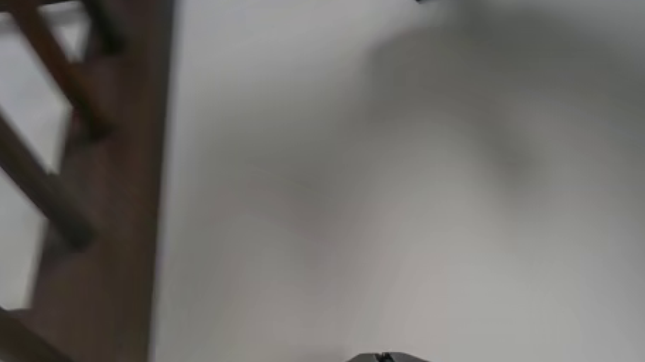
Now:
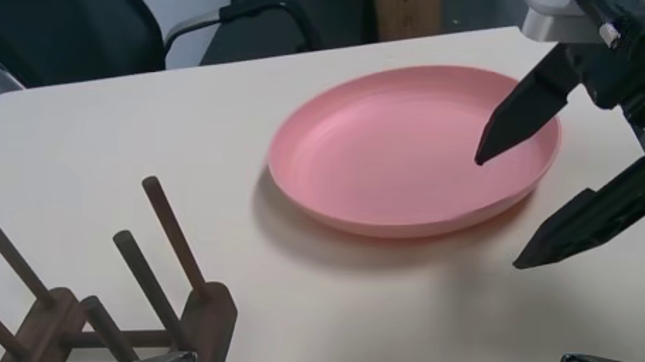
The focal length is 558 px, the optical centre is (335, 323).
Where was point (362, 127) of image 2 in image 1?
out of view
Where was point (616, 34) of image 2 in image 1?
out of view
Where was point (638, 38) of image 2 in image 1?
out of view
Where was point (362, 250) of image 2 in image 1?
out of view
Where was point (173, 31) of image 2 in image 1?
out of view
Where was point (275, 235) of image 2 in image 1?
out of view
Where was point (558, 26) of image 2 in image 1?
out of view
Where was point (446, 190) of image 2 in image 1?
out of view
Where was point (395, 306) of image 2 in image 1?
out of view
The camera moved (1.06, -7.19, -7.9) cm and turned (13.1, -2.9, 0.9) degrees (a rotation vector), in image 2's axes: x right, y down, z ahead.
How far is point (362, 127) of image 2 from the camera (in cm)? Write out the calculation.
Match in image 1: out of view, so can't triangulate
Estimated depth: about 40.7 cm
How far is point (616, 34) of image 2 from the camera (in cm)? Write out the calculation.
Match in image 1: out of view, so can't triangulate
Estimated depth: about 16.0 cm
